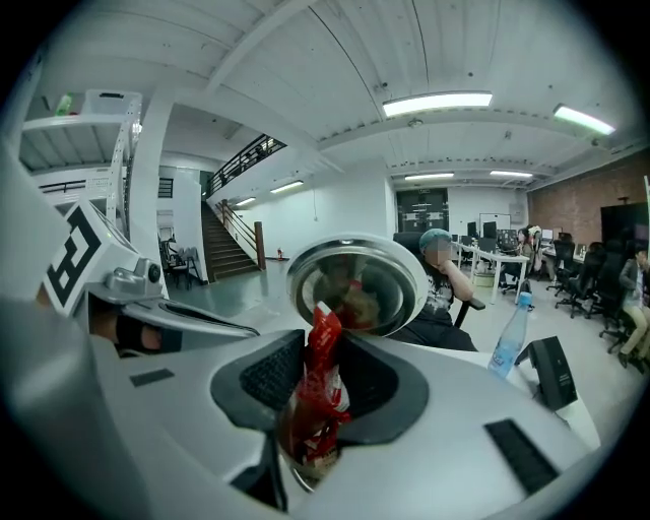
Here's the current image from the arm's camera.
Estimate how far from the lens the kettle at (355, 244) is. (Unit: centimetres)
Approx. 10.1 cm.

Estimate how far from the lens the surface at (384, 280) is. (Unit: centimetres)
Approx. 11.3 cm.

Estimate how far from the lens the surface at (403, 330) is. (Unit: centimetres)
Approx. 71.2 cm.

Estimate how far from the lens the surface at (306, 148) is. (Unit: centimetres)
Approx. 236.0 cm.

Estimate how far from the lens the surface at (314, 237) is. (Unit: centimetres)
Approx. 435.5 cm.

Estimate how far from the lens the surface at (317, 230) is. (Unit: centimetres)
Approx. 425.9 cm.

